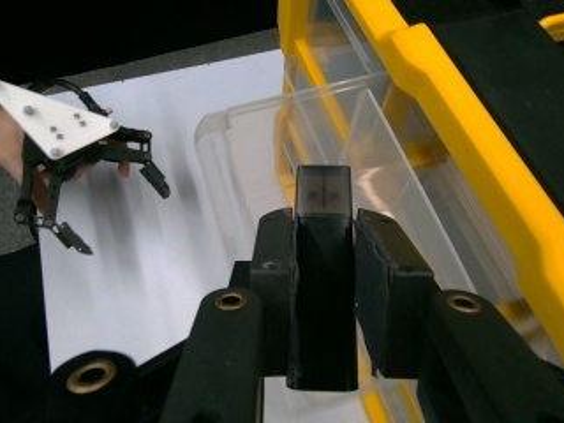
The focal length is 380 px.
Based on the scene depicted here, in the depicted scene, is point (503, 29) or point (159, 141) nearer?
point (503, 29)

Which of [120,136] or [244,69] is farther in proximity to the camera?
[244,69]

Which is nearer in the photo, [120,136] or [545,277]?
[545,277]

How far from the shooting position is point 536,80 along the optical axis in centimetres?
14.9

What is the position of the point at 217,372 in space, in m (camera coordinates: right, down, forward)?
(-0.008, 0.021, 0.051)

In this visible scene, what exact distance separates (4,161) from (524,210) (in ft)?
1.38

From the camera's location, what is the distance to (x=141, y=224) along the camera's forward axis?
1.499 ft

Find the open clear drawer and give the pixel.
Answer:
(251, 168)

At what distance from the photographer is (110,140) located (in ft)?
1.29

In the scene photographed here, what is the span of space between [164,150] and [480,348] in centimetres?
49.4

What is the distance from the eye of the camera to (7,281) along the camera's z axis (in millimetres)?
472

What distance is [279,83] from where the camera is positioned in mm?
565

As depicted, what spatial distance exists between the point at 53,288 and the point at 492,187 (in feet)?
1.44

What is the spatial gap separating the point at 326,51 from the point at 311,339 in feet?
0.77

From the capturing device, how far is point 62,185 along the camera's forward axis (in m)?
0.47

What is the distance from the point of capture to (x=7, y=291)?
0.46m

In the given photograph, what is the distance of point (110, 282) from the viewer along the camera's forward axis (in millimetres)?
424

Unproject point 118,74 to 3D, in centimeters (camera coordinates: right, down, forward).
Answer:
(-53.2, -44.7, 125.2)

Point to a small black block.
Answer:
[323,198]
